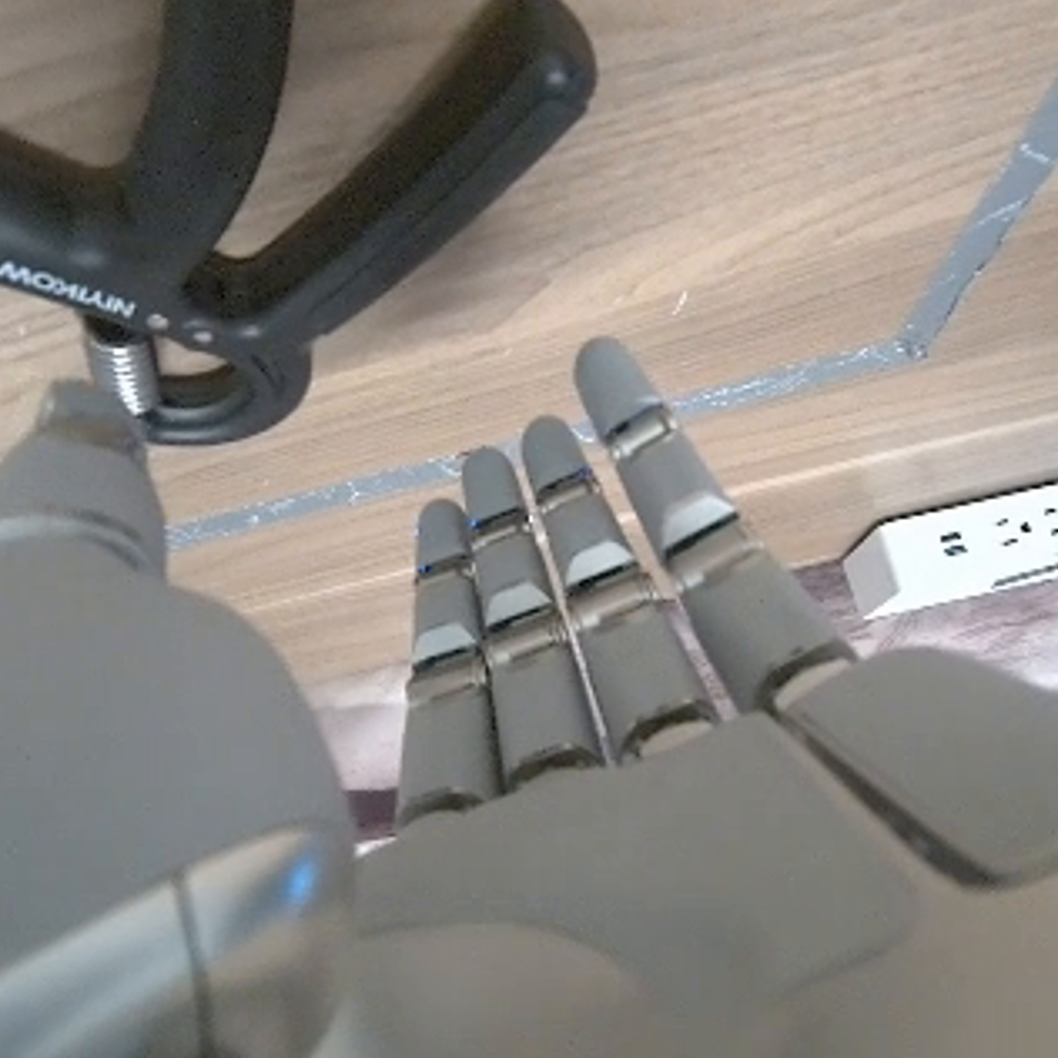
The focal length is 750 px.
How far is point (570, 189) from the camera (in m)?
0.19
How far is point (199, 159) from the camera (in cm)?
13.4
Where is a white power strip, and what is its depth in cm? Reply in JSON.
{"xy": [1006, 540], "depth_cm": 46.6}
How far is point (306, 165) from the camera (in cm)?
16.8
